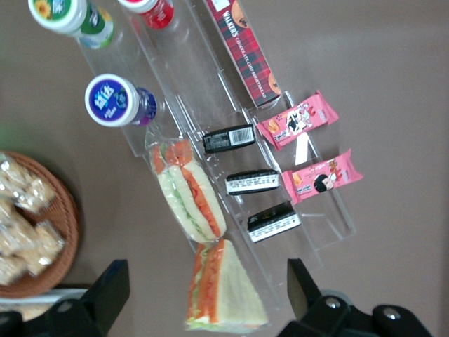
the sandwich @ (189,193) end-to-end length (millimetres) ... 142
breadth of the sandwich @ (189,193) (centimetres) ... 5
